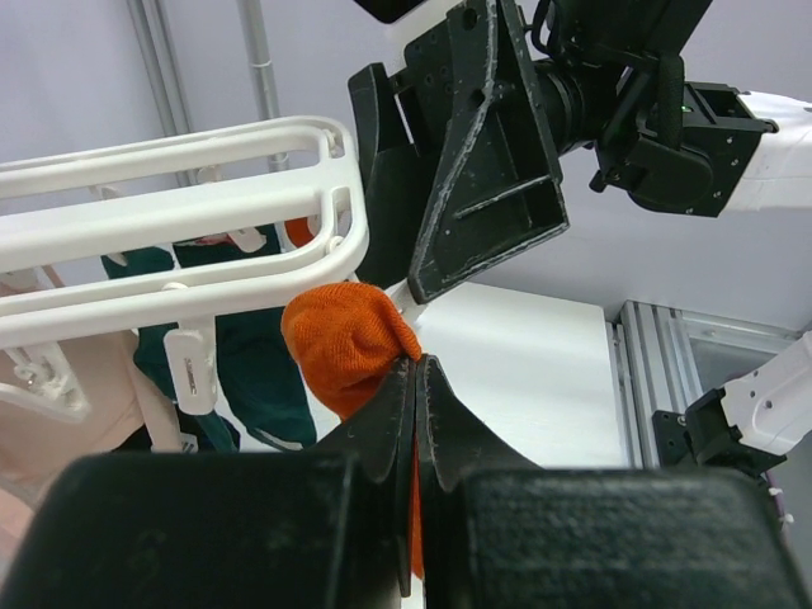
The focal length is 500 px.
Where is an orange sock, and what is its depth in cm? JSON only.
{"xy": [345, 333], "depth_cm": 13.9}
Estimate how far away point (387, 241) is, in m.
0.234
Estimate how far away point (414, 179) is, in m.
0.247
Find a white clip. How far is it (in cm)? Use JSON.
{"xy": [190, 345], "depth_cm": 19.2}
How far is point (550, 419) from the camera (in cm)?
65.0
